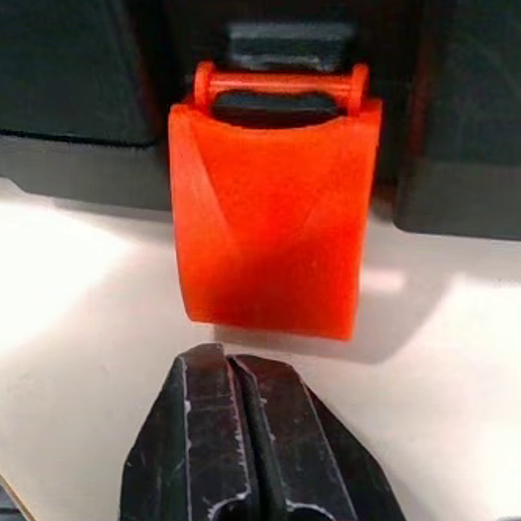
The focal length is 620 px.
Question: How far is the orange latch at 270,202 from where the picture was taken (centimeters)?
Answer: It's about 8.3 cm away.

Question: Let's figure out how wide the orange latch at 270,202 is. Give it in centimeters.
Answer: It's about 2.6 cm across.

